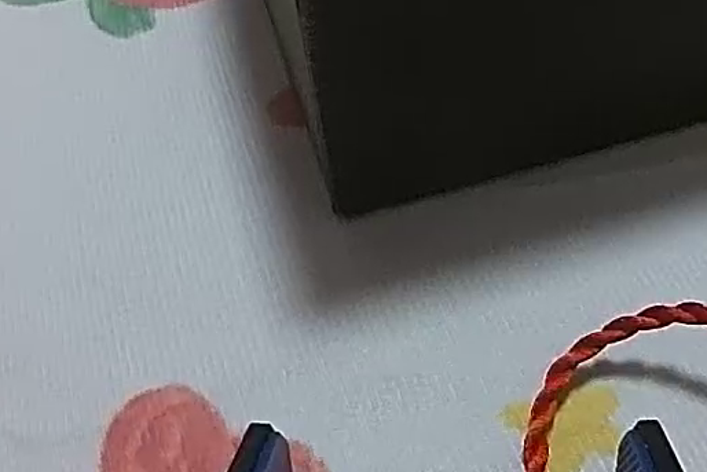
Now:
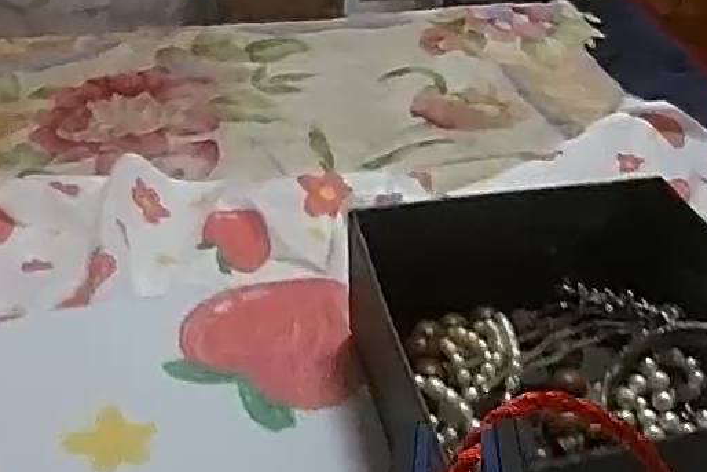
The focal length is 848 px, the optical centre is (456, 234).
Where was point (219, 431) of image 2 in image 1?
[57, 53]
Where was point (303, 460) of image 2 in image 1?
[162, 74]
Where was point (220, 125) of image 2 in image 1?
out of view
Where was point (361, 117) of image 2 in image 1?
out of view
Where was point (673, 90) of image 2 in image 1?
out of view
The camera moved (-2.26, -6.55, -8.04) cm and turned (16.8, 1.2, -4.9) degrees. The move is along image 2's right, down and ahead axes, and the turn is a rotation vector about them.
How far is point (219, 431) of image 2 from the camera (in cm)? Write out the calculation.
Same point in image 1: (57, 53)
Lens distortion: too large to triangulate
Estimated depth ~ 28.2 cm
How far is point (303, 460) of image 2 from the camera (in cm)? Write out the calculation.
Same point in image 1: (162, 74)
Lens distortion: too large to triangulate
Estimated depth ~ 27.6 cm
